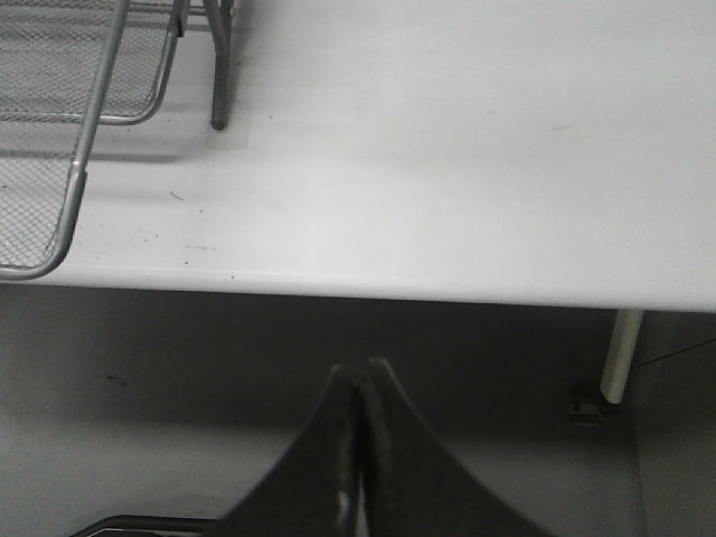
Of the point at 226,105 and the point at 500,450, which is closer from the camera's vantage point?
the point at 226,105

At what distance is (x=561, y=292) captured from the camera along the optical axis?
348mm

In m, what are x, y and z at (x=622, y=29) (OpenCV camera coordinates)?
(0.201, -0.169, 0.417)

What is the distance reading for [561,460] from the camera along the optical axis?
0.951m

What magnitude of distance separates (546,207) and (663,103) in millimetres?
122

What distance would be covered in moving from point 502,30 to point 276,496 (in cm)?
42.0

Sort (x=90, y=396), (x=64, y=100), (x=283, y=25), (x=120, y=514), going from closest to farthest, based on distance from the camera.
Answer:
(x=64, y=100) < (x=283, y=25) < (x=120, y=514) < (x=90, y=396)

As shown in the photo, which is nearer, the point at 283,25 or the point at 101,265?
the point at 101,265

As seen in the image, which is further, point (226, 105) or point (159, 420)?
point (159, 420)

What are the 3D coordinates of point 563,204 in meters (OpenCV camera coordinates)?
(0.139, -0.034, 0.368)

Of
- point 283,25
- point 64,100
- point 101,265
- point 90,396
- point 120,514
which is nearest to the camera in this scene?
point 101,265

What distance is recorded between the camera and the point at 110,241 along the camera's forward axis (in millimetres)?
364

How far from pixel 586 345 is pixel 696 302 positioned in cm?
71.4

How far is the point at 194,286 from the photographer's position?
0.356 meters

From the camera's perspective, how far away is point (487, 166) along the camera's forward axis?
0.379m

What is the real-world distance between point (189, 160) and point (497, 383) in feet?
2.560

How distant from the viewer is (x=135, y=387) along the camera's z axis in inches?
40.41

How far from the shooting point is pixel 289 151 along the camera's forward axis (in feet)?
1.266

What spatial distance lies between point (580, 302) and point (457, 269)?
0.260 feet

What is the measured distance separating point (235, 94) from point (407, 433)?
36.3cm

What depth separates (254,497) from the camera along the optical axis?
6.8 cm

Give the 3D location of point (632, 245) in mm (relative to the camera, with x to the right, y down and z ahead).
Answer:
(179, -6, 358)

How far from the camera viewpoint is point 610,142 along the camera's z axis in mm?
384
